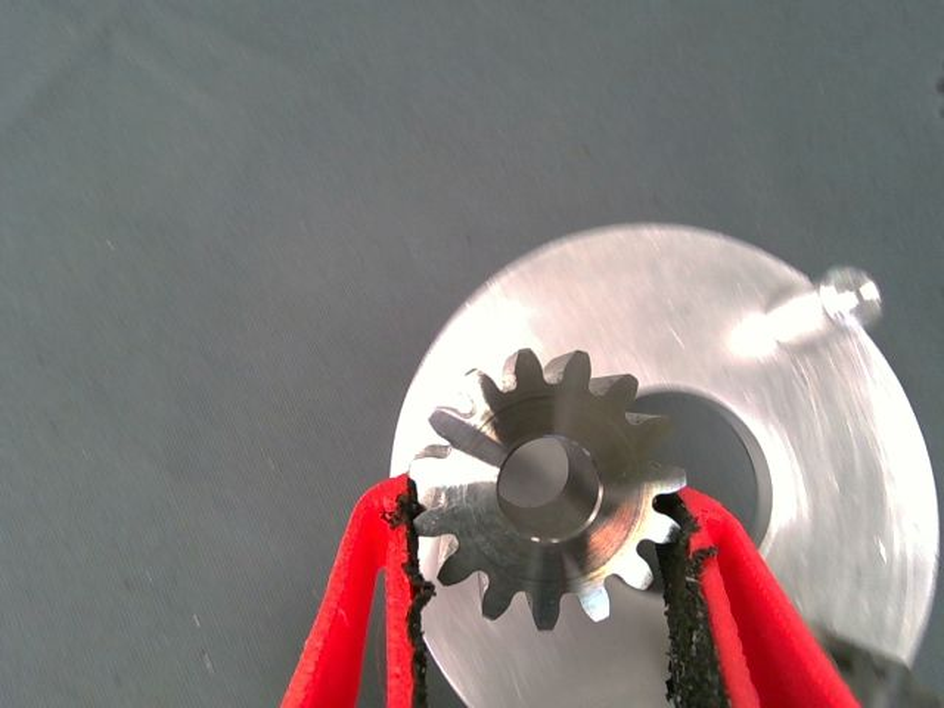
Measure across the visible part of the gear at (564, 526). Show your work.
Physical size ≈ 3.7 cm
Edges: (503, 387), (604, 616)
Apparent size = sqrt((604 - 503)^2 + (616 - 387)^2) = 250 px
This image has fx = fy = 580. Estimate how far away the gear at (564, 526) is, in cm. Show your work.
Distance = focal length * physical size / apparent size = 580 * 3.7 / 250 = 8.6 cm
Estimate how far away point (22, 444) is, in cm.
12.7
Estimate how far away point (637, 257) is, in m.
0.141
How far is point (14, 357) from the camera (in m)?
0.130
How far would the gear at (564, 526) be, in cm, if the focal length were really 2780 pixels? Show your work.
Distance = focal length * physical size / apparent size = 2780 * 3.7 / 250 = 41.1 cm
